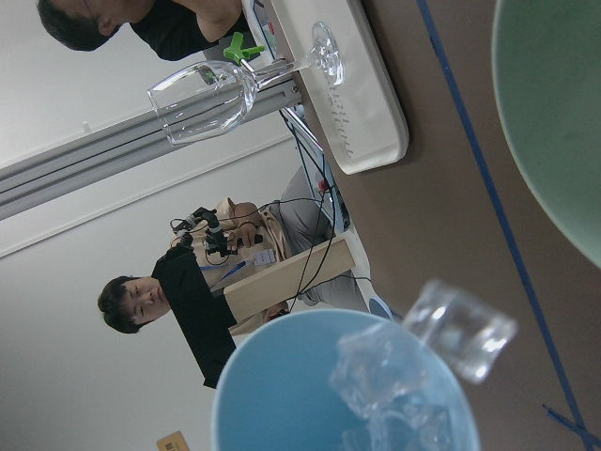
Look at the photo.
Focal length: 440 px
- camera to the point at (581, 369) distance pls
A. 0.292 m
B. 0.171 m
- A
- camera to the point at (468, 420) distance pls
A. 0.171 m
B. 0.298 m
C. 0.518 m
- A
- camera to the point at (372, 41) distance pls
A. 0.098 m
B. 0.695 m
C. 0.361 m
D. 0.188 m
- C
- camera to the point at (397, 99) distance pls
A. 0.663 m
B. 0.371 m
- B
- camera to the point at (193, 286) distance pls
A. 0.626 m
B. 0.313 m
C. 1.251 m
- C
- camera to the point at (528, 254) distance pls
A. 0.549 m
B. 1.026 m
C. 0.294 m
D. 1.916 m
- C
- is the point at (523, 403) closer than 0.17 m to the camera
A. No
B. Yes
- A
